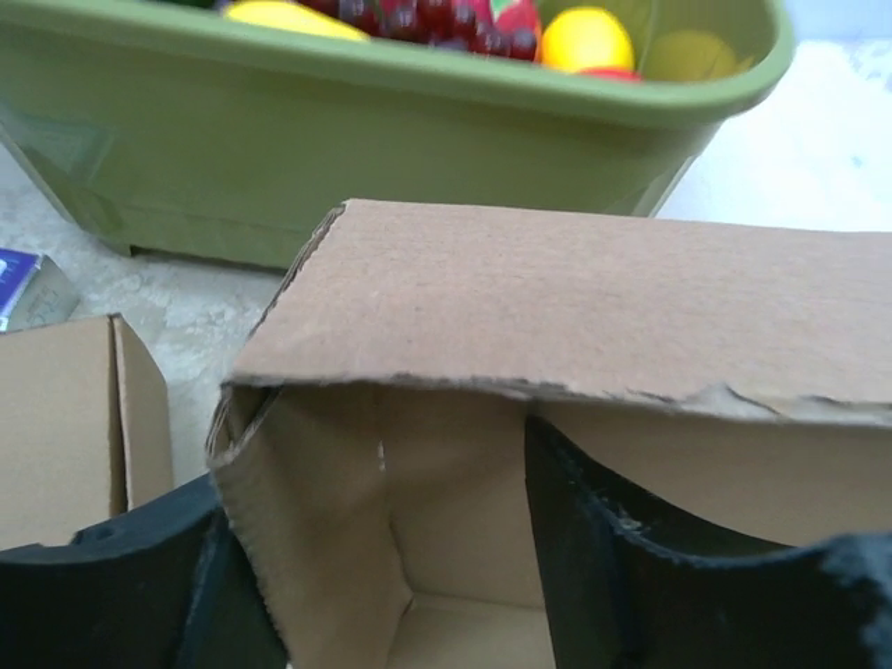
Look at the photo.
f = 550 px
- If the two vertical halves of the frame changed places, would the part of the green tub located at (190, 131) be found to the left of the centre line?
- No
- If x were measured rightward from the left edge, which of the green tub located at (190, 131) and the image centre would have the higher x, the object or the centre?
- The centre
